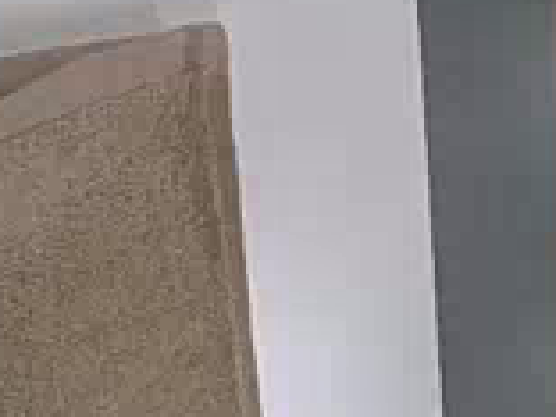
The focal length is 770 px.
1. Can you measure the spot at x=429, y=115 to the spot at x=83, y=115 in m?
1.483m
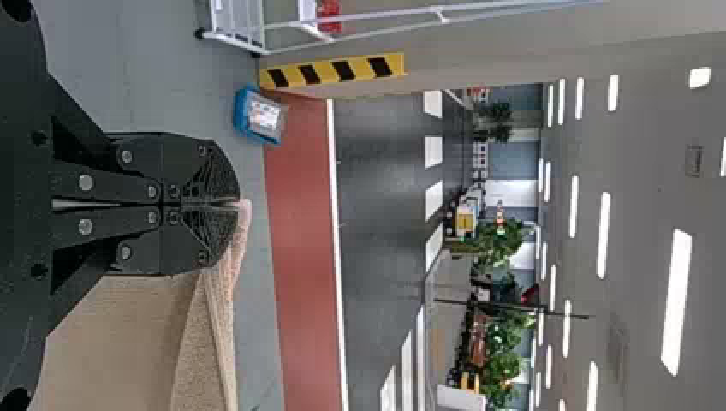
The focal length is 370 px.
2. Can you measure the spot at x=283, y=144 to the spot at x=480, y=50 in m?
1.218m
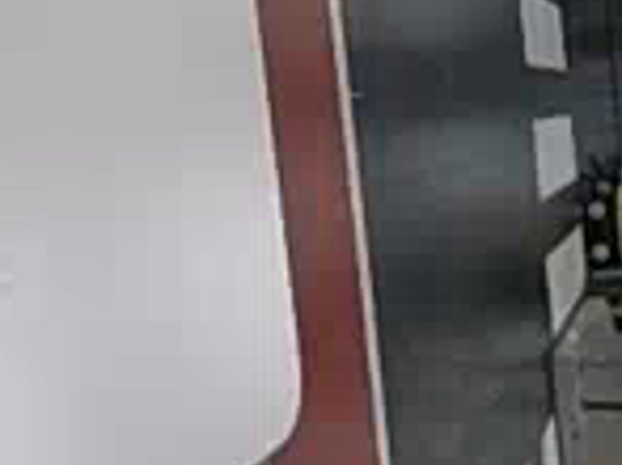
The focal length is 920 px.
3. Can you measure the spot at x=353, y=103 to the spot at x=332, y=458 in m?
1.195m
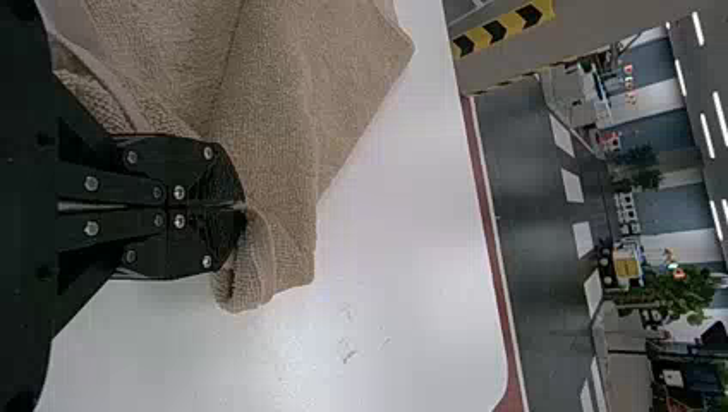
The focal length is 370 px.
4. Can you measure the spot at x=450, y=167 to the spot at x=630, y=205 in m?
13.709m
